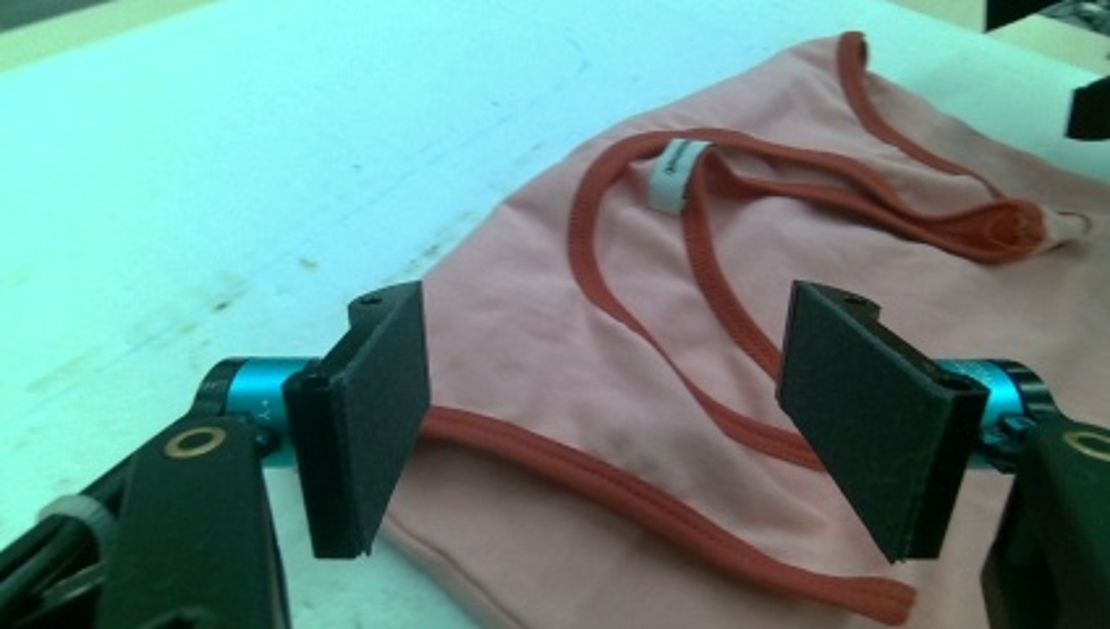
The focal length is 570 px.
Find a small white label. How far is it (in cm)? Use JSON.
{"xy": [679, 176], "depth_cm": 21.0}
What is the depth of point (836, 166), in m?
0.232
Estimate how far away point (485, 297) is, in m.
0.191
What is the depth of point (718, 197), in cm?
22.5
